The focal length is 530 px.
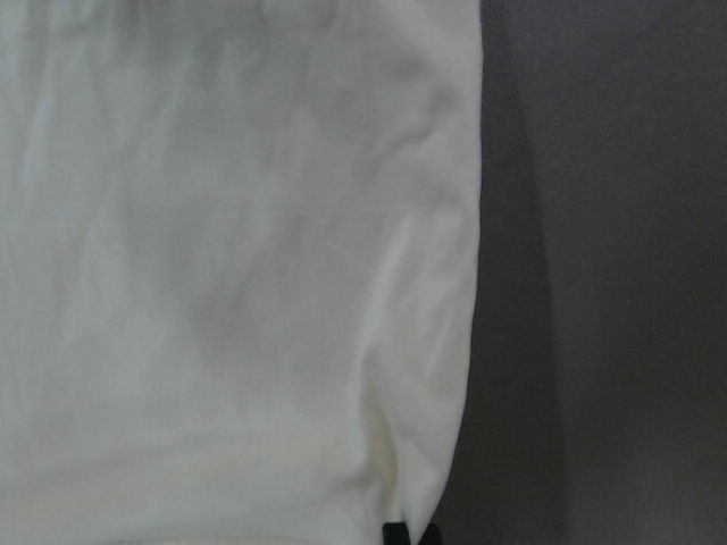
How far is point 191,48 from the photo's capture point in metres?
0.161

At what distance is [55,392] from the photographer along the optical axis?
0.181m

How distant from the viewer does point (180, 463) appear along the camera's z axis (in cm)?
17.7

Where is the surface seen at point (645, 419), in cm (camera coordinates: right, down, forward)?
(8.3, 4.4, 15.6)

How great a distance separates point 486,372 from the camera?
16.1cm

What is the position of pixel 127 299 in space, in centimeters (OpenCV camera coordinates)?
(-7.8, 0.9, 17.3)

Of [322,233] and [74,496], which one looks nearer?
[322,233]

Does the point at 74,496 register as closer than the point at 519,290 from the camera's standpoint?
No

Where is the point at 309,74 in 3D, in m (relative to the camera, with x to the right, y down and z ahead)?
(-0.016, -0.058, 0.156)

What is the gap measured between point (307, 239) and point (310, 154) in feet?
0.084

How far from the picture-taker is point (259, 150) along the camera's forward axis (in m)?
0.161

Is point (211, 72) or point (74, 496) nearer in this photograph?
point (211, 72)

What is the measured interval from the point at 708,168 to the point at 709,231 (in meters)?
0.017

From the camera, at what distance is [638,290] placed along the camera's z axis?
152 millimetres

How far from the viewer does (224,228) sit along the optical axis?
16.6 cm

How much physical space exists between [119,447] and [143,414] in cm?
1.6

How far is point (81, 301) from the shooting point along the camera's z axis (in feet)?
0.578

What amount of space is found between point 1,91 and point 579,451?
0.219 m

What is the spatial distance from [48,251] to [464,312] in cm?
13.9

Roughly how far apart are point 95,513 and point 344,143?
0.155 meters

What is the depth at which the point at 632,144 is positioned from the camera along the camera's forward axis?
0.488 ft
